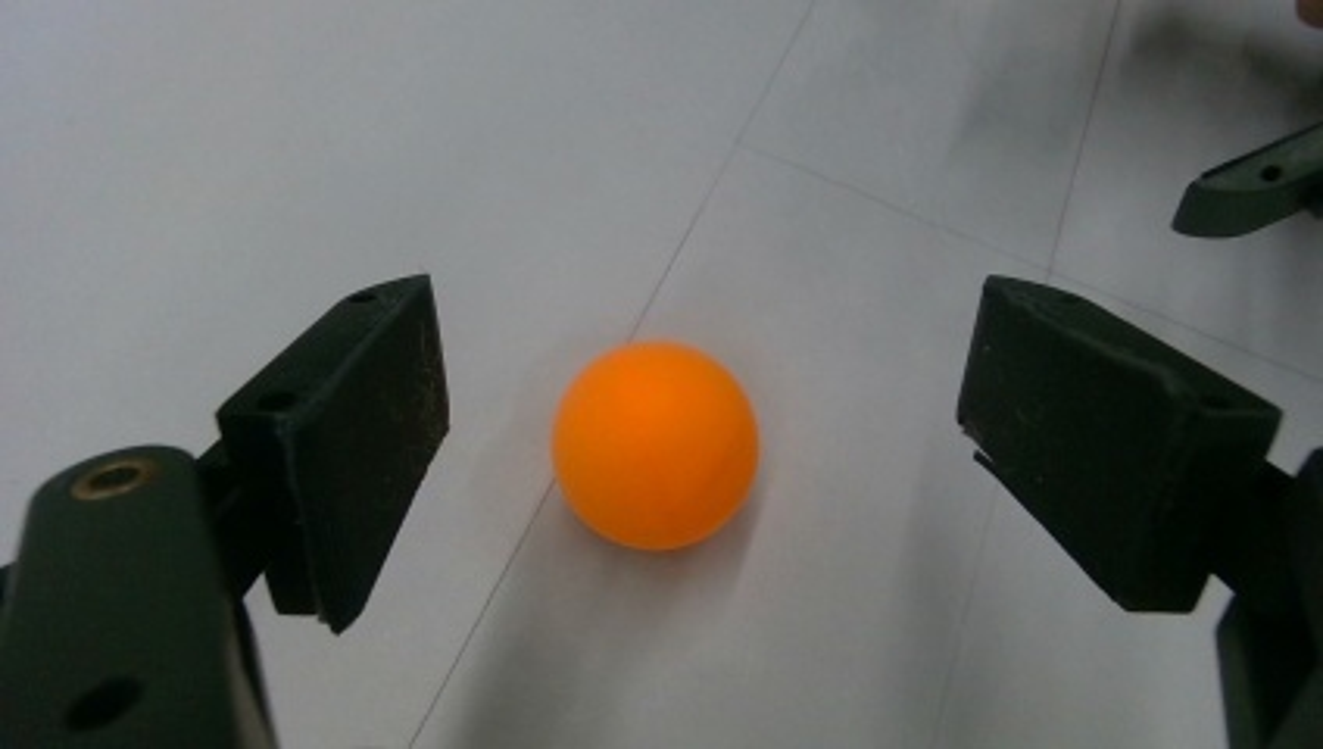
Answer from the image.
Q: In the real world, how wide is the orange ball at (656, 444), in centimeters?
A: around 4 cm
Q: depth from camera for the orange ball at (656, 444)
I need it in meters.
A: around 0.12 m
